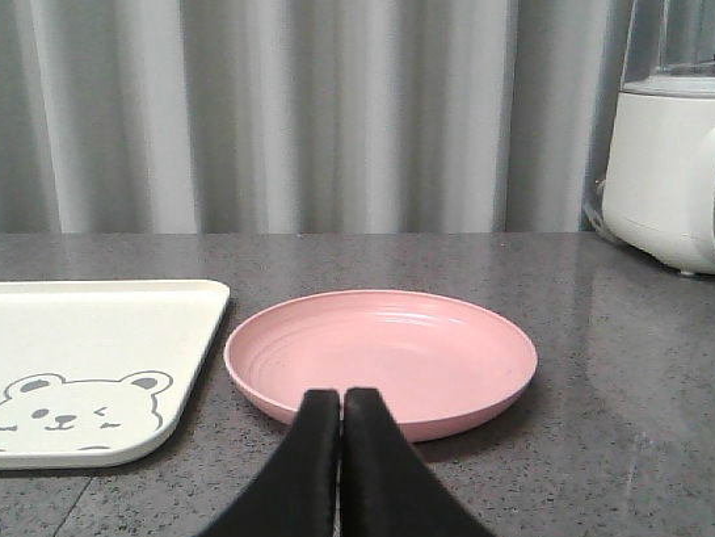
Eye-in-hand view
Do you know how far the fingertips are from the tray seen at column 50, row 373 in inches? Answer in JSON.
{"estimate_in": 14.8}
